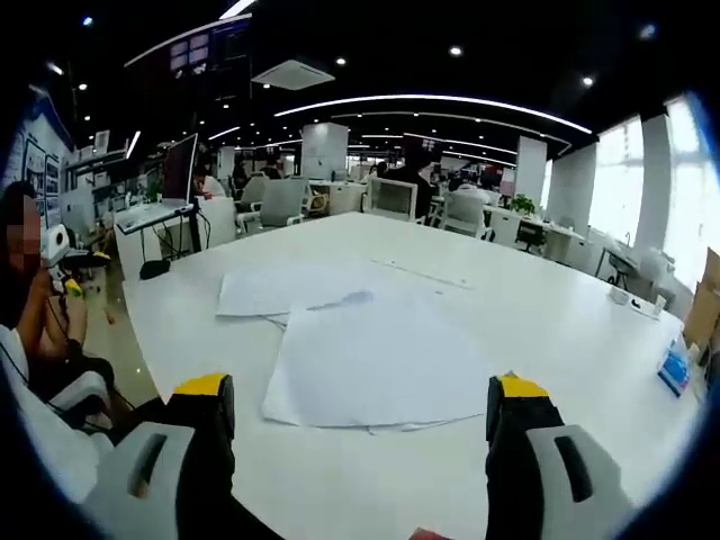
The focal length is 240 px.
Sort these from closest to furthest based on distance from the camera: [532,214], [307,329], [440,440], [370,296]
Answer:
[440,440] → [307,329] → [370,296] → [532,214]

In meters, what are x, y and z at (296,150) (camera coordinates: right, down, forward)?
(-1.581, -3.060, 5.166)

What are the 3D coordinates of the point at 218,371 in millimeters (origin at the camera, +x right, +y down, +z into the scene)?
(-185, 129, 251)

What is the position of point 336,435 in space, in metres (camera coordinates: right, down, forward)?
(-0.024, 0.165, 0.199)

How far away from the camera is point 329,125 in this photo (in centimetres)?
500.9

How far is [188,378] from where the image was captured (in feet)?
0.744

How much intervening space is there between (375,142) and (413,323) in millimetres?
5846

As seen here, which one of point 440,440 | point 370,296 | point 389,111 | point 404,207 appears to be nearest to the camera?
point 440,440

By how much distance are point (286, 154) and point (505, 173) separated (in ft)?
18.155

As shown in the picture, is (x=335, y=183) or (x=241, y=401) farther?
(x=335, y=183)

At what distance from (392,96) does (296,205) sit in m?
3.207

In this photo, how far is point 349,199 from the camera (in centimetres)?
376.4

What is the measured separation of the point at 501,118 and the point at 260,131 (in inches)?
226.02

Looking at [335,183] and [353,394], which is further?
[335,183]

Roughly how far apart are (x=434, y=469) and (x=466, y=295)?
39.6 cm

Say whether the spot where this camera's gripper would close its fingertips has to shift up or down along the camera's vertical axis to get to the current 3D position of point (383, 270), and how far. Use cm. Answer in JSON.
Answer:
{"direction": "up", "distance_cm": 6.3}

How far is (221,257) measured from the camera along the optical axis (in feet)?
1.959

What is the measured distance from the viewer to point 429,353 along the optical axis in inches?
12.64

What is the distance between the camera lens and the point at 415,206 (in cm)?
191.4

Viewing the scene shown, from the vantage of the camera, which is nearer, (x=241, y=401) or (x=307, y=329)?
(x=241, y=401)

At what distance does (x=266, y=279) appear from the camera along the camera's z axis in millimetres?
487

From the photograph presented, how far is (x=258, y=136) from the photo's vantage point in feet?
16.144

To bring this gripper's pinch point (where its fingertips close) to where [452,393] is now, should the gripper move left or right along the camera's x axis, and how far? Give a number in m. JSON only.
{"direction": "right", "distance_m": 0.104}

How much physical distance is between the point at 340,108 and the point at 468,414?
622.0 centimetres

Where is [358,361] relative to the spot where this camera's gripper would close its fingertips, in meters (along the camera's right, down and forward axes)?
(-0.014, 0.062, 0.174)

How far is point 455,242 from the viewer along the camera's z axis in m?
0.892

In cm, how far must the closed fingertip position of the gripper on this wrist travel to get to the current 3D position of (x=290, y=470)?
15.0
